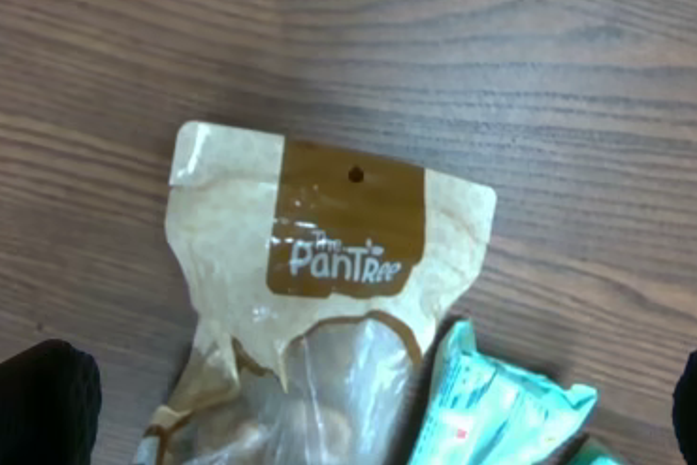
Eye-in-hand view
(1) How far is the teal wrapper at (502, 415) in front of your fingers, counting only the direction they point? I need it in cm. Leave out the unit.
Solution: 12.8
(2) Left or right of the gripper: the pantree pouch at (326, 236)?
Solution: left
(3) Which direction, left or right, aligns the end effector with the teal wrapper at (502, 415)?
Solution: right
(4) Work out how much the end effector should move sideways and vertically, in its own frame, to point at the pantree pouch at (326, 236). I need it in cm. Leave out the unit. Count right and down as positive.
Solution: [-2.2, 6.7]
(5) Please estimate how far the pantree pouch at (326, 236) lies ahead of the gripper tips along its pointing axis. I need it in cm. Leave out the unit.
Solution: 14.4
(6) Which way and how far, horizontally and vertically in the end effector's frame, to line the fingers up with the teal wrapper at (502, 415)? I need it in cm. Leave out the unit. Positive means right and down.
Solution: [5.6, 15.3]
